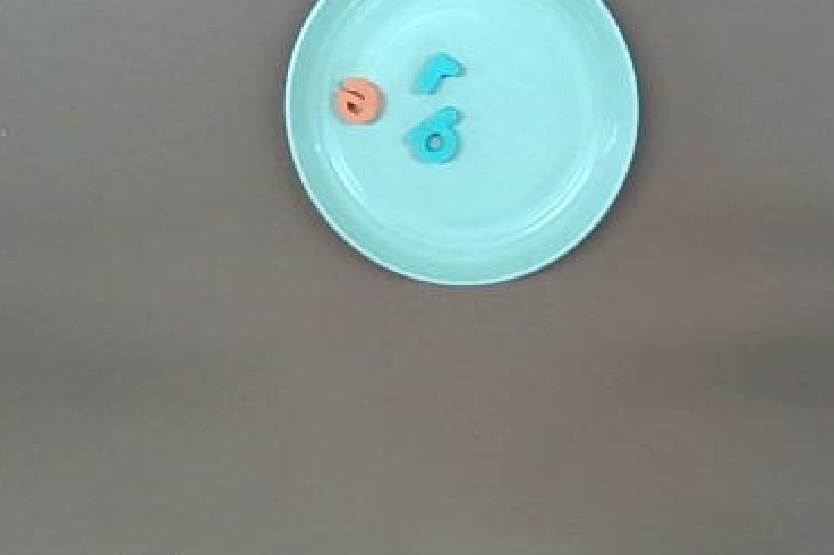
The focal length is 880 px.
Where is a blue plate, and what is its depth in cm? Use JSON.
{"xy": [540, 127], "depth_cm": 51.3}
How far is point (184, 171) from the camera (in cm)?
53.1
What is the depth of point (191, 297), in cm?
55.3
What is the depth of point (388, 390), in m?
0.566
